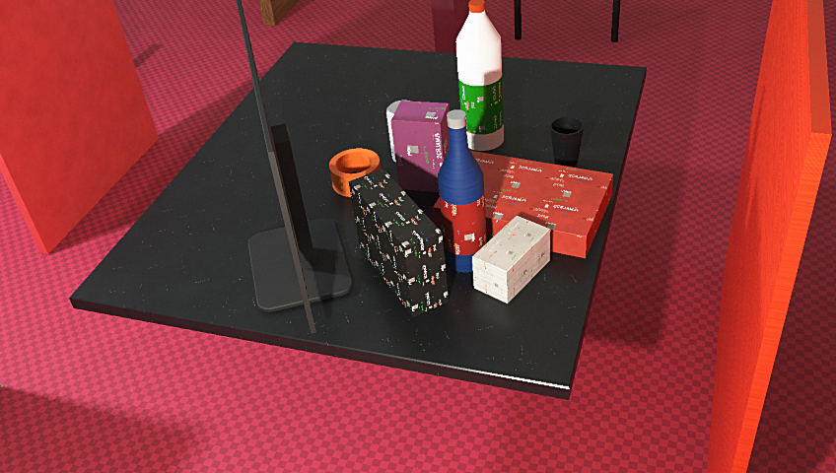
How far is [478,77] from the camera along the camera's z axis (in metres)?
1.71

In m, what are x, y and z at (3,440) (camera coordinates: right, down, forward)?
(-1.014, 0.500, 2.118)

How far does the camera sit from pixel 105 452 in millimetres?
2062

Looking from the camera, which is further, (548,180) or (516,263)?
(548,180)

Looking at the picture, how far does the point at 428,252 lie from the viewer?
4.549ft

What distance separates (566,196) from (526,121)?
1.147 feet

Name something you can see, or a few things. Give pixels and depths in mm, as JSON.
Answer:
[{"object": "box", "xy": [399, 241], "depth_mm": 1366}]

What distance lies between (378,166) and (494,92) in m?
0.28

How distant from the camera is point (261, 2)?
12.212ft

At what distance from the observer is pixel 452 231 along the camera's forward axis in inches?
58.07

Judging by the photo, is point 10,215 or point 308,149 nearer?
point 308,149

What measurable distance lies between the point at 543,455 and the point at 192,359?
0.95m

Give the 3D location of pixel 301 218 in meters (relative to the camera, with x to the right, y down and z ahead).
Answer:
(-0.201, -0.031, 1.489)

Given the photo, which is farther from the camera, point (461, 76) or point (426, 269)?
point (461, 76)

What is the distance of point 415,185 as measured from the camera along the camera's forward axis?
67.70 inches

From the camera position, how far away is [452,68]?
209.8cm

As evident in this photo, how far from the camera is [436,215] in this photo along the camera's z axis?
5.277ft

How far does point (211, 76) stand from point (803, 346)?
2.41m
